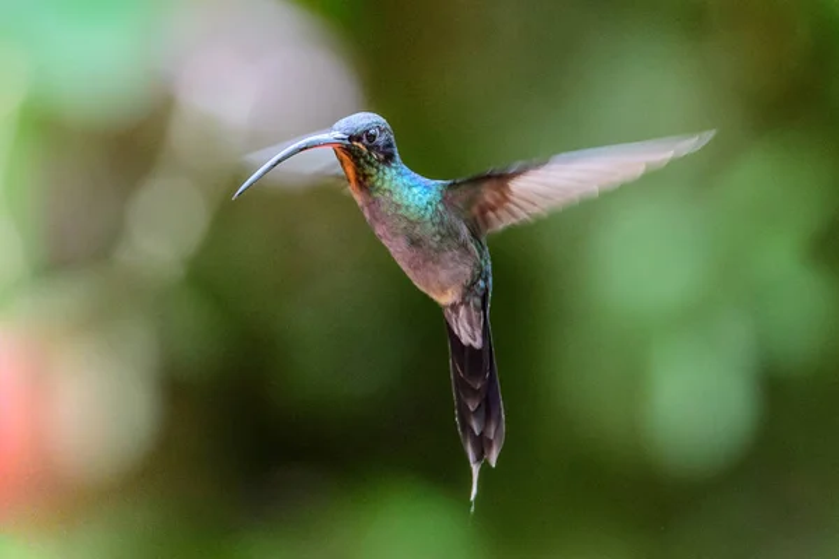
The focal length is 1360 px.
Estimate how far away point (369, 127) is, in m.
0.313
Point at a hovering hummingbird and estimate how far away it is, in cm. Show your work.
Position in the image: (460, 239)
Opposite edges: (473, 176), (473, 503)
Span in the image = 503 − 176 = 327 px
Actual span ≈ 8.3 cm
Distance from the camera = focal length × actual span ÷ span in the image = 1360 × 8.3 ÷ 327 = 34.5 cm
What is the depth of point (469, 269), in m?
0.363
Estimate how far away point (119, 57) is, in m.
0.402
